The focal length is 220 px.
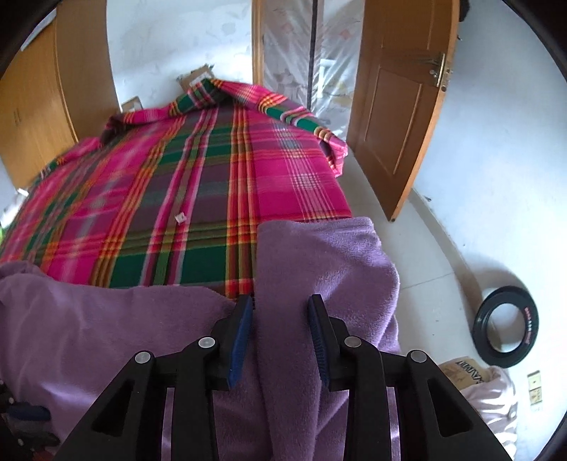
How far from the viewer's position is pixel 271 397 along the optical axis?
9.4 cm

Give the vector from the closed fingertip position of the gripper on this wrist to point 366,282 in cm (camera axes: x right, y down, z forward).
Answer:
(5.6, -1.0, 1.1)

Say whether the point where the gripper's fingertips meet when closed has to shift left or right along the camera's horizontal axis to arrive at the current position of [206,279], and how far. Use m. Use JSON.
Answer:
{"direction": "left", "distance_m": 0.059}

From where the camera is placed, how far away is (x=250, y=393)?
0.096 metres

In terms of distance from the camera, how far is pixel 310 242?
0.521 ft

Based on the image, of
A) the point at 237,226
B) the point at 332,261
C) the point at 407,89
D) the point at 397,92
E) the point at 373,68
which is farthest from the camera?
the point at 373,68

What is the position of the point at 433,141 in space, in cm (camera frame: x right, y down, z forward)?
(91.1, -61.8, 97.7)

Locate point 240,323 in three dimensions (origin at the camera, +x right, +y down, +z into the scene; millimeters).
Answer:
(-19, 36, 93)

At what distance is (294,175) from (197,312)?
0.191 metres

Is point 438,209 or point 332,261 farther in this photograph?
point 438,209

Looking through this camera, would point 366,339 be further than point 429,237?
No

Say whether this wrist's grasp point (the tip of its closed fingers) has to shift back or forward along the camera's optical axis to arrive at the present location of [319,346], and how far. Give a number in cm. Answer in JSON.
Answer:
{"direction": "back", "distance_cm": 4.3}

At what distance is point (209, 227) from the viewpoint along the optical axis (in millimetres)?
193

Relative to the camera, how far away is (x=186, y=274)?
16.1 cm

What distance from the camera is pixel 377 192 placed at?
132.8cm

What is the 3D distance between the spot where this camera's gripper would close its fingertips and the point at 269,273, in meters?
0.024

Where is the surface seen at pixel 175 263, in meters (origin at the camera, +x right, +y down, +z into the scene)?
(-0.089, 0.016, 0.167)

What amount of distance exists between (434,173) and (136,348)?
4.859ft

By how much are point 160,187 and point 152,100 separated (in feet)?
4.568

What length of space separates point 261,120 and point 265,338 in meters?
0.384

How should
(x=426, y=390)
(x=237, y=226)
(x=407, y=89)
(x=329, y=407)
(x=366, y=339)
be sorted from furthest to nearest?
1. (x=407, y=89)
2. (x=237, y=226)
3. (x=366, y=339)
4. (x=329, y=407)
5. (x=426, y=390)

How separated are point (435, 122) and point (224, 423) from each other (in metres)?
1.129

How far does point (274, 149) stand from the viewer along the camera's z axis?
0.945 feet

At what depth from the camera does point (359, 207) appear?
1274mm

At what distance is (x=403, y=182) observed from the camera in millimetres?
1005

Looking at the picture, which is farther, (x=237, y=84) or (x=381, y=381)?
(x=237, y=84)

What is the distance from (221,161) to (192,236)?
130 mm
